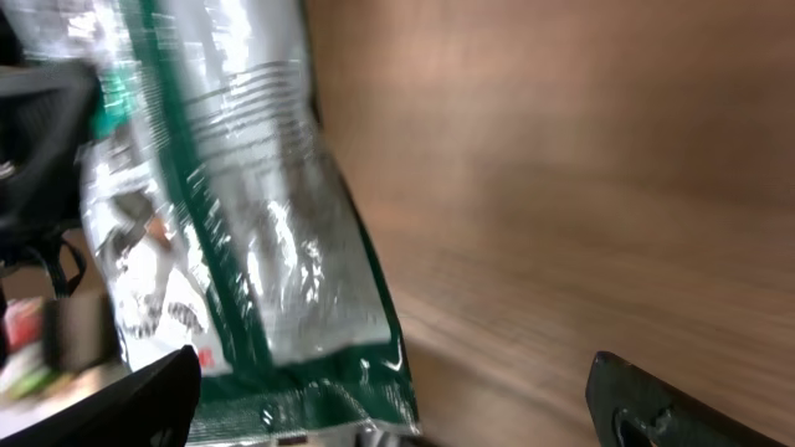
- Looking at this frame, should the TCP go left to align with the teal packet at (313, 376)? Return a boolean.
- True
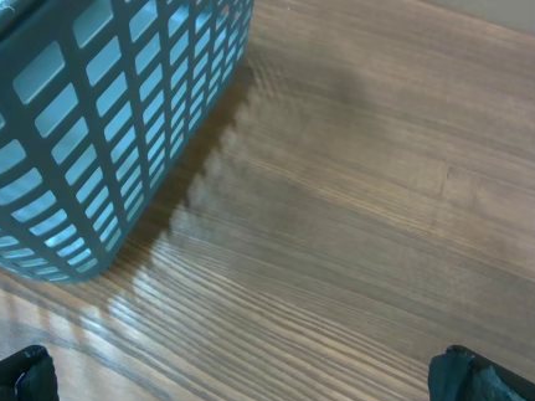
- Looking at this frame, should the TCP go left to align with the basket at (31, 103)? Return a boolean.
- True
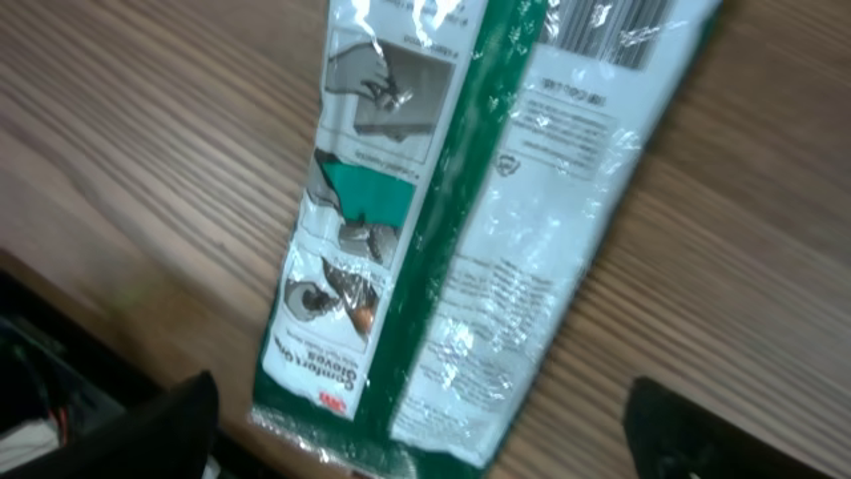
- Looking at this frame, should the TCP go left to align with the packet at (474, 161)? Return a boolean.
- False
